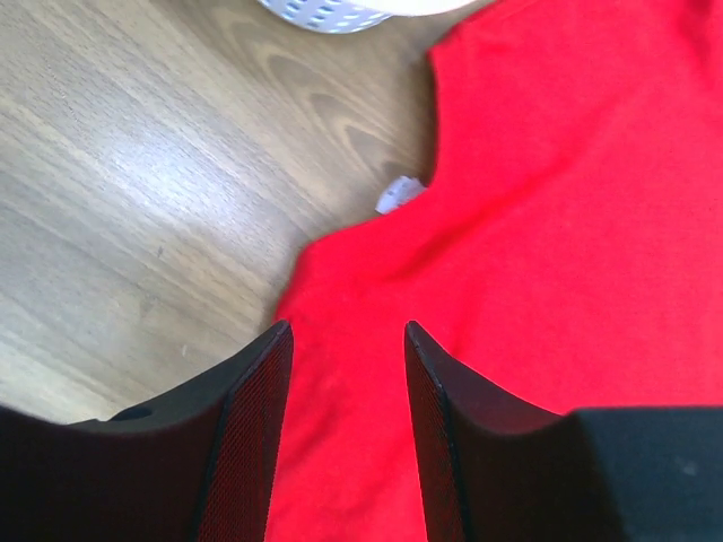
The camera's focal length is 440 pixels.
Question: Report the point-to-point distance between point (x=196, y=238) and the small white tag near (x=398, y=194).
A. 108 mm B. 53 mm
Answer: A. 108 mm

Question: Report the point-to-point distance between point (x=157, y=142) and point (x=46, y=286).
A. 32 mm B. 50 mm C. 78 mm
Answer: C. 78 mm

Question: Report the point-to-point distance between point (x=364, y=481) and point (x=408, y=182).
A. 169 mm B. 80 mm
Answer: A. 169 mm

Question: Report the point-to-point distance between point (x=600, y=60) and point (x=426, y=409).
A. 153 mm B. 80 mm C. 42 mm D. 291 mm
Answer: D. 291 mm

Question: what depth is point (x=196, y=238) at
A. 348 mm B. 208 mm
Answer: B. 208 mm

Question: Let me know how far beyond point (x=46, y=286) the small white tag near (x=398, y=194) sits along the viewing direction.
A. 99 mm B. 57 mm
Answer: B. 57 mm

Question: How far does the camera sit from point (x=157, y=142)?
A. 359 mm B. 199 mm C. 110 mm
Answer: B. 199 mm

